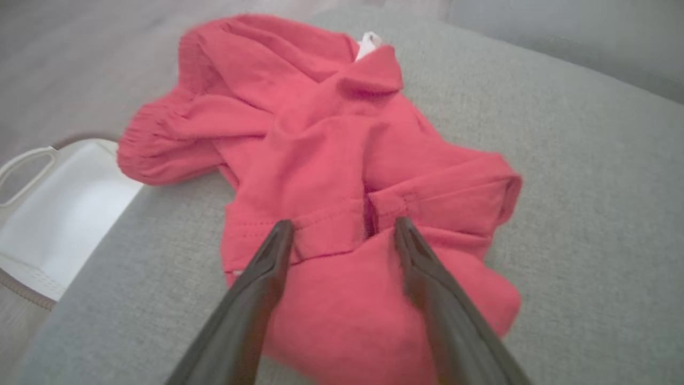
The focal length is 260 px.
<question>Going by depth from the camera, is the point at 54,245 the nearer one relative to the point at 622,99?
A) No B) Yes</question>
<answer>A</answer>
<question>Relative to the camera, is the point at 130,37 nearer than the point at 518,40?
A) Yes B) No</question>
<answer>B</answer>
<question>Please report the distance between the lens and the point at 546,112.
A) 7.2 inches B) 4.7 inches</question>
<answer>A</answer>
